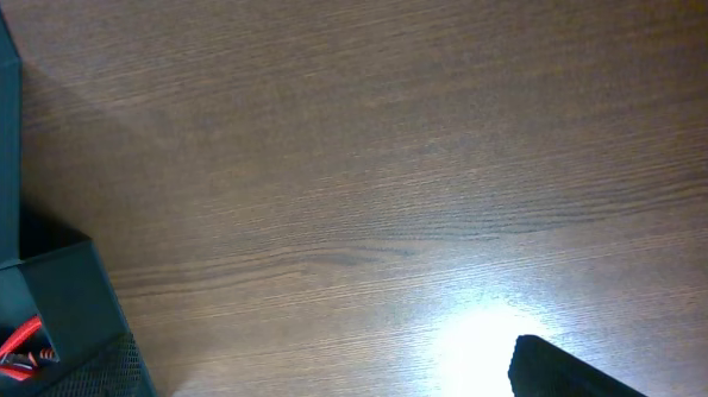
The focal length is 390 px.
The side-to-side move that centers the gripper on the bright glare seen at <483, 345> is 14.9 cm to the right.
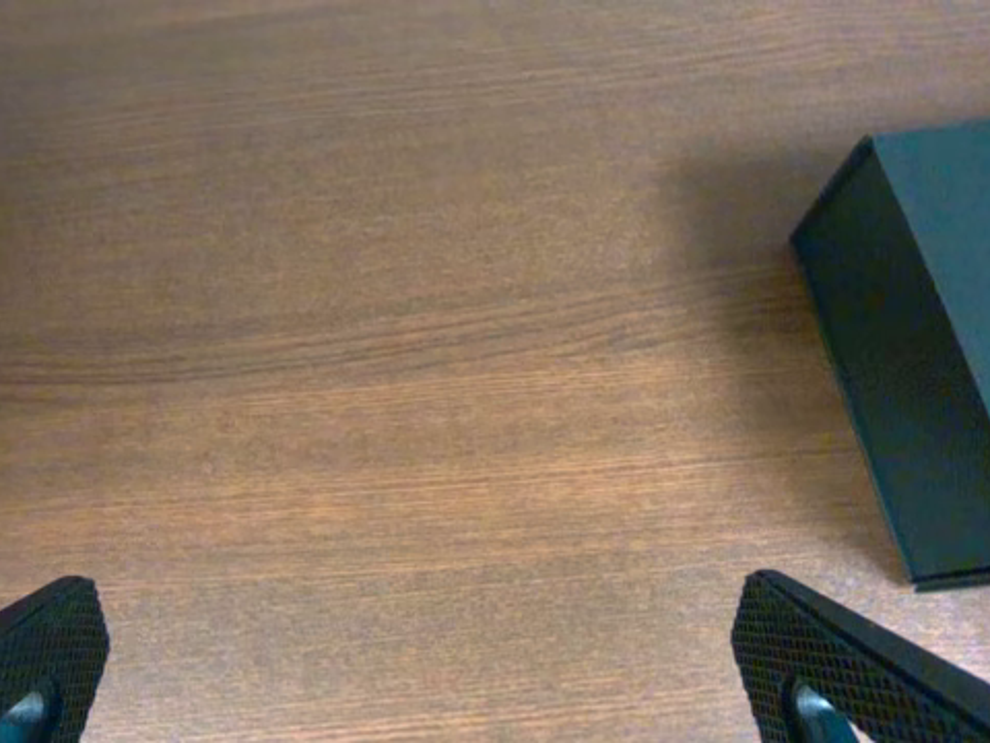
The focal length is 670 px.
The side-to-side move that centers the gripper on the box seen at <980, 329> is 20.9 cm to the right.
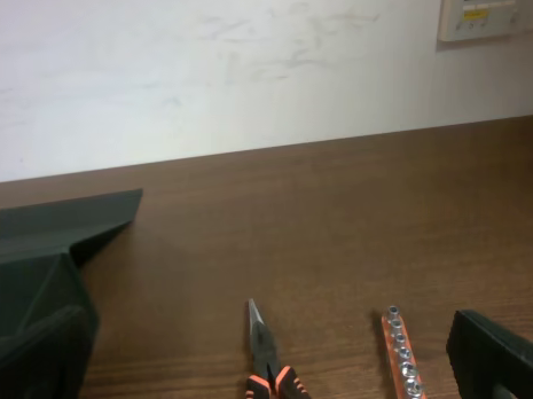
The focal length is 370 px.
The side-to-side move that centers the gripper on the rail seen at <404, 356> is 9.6 cm to the right.
